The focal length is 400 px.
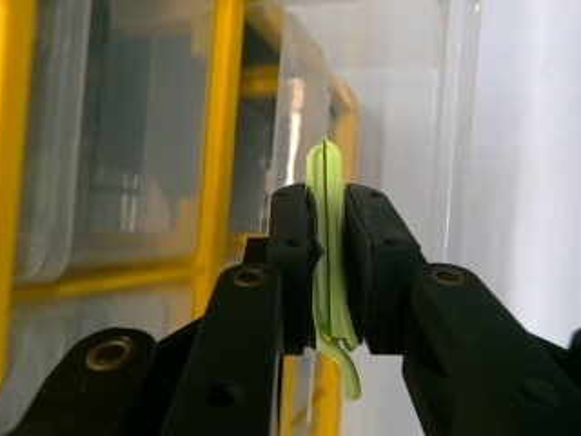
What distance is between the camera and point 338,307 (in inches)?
3.46

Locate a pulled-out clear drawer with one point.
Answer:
(387, 118)

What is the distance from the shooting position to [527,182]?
12.05 inches

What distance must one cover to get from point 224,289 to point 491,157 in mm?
308

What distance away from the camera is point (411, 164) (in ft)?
1.118

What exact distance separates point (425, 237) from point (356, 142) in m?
0.103

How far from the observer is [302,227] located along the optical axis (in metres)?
0.088

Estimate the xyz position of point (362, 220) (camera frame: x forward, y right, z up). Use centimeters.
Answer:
(8.8, 1.6, -0.1)

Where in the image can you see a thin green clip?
(329,246)

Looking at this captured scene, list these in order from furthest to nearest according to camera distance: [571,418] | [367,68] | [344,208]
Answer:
[367,68] → [344,208] → [571,418]

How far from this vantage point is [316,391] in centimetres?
33.0

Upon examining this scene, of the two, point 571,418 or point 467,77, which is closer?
point 571,418

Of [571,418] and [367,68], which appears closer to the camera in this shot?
[571,418]

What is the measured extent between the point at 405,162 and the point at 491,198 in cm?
7.5

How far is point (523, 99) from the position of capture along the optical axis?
0.309 meters

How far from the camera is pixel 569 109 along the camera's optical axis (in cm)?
29.7

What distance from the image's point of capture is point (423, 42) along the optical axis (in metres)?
0.340

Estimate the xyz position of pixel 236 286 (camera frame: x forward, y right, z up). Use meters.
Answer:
(0.073, -0.010, -0.013)

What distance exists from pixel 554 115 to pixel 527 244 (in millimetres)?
103
